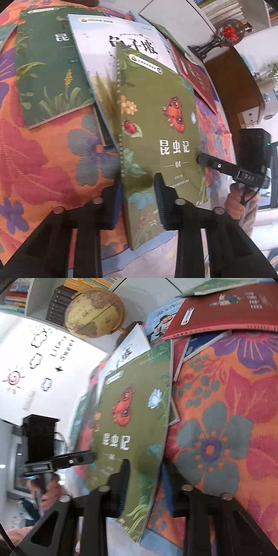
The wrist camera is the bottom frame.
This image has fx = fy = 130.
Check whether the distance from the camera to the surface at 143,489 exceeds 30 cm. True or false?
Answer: false
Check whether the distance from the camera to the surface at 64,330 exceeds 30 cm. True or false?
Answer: true
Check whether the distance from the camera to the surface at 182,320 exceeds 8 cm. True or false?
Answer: true
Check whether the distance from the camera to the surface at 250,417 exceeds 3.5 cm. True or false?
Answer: true
